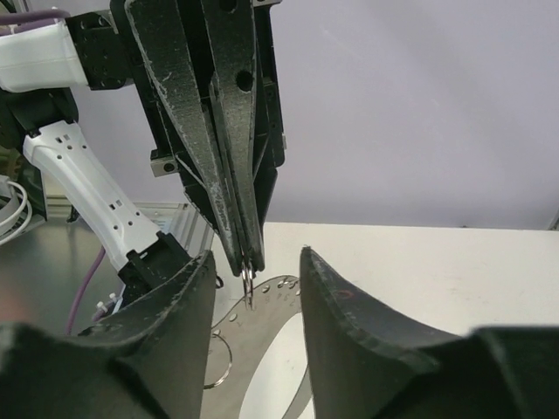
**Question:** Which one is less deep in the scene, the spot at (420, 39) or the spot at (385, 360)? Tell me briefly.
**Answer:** The spot at (385, 360) sits closer.

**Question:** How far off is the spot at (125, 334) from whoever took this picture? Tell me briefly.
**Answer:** Around 0.068 metres.

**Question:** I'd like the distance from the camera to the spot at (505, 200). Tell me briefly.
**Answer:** 0.792 metres from the camera.

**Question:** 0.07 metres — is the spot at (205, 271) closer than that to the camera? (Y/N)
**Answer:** N

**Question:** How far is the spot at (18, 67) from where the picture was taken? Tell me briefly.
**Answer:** Close to 0.375 metres.

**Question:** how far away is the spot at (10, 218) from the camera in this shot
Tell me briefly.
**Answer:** 0.648 metres.

